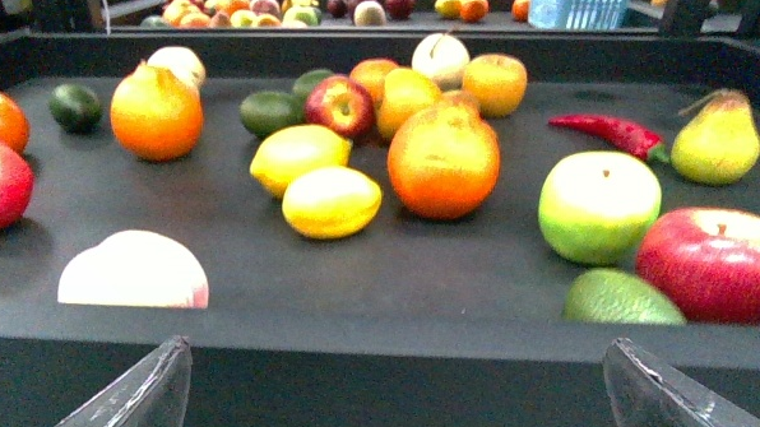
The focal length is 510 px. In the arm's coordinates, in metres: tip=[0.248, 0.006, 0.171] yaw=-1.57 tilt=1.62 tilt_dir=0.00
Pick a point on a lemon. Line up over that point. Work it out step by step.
Lemon: pixel (333, 202)
Spot straight below the gripper: below the picture
Error right in the picture ≈ -0.026 m
Error up in the picture ≈ 0.287 m
Picture right, in the arm's axes = (cos(yaw), sin(yaw)) = (cos(-1.57), sin(-1.57)) = (0.001, -1.000)
Picture up, in the arm's axes = (-sin(yaw), cos(yaw)) = (1.000, 0.001)
Move = error right * picture right + error up * picture up = -0.026 * (0.001, -1.000) + 0.287 * (1.000, 0.001) = (0.287, 0.026) m
New position = tip + move = (0.248, 0.006) + (0.287, 0.026) = (0.535, 0.032) m
Length of the move = sqrt(0.287^2 + 0.026^2) = 0.288 m
Lined up before the move (within 0.02 m)? 0.288 >= 0.02, so no
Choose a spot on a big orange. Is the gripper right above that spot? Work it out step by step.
Big orange: pixel (441, 161)
Spot straight below the gripper: below the picture
Error right in the picture ≈ 0.059 m
Error up in the picture ≈ 0.304 m
Picture right, in the arm's axes = (cos(yaw), sin(yaw)) = (cos(-1.57), sin(-1.57)) = (0.001, -1.000)
Picture up, in the arm's axes = (-sin(yaw), cos(yaw)) = (1.000, 0.001)
Move = error right * picture right + error up * picture up = 0.059 * (0.001, -1.000) + 0.304 * (1.000, 0.001) = (0.304, -0.059) m
New position = tip + move = (0.248, 0.006) + (0.304, -0.059) = (0.552, -0.053) m
Length of the move = sqrt(0.304^2 + (-0.059)^2) = 0.310 m
Lined up (within 0.02 m)? 0.310 >= 0.02, so no
